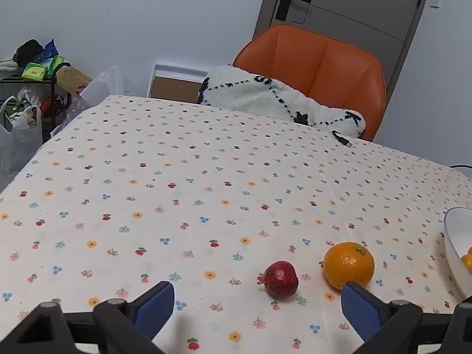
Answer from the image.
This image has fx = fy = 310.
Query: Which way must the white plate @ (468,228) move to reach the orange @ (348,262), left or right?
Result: left
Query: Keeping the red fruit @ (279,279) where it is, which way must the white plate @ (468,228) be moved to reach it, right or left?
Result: left
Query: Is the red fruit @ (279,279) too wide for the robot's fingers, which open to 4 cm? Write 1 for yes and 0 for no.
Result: 0
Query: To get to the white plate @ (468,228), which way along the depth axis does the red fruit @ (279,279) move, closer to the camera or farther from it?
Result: farther
